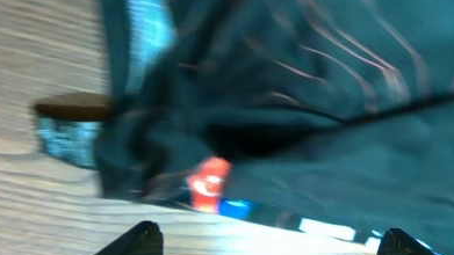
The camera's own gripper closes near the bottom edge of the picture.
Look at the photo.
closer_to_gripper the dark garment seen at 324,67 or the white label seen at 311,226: the dark garment
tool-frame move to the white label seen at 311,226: right: 2.3 cm, down: 8.7 cm, forward: 9.8 cm
